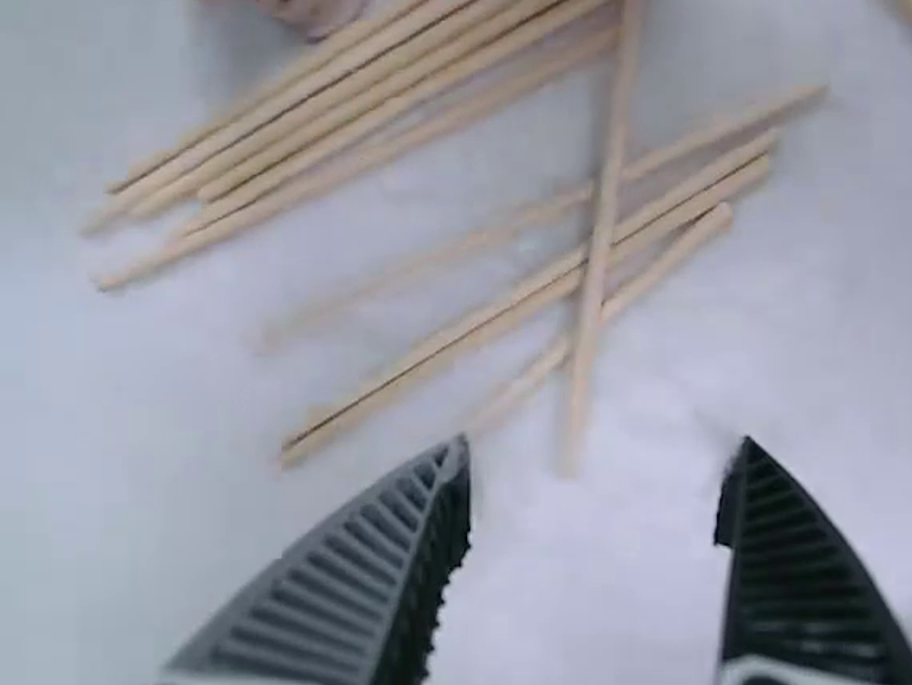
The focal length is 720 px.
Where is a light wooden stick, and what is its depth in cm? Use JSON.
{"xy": [596, 44], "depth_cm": 21.3}
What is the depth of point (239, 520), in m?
0.274
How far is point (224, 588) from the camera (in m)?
0.283
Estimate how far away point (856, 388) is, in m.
0.221
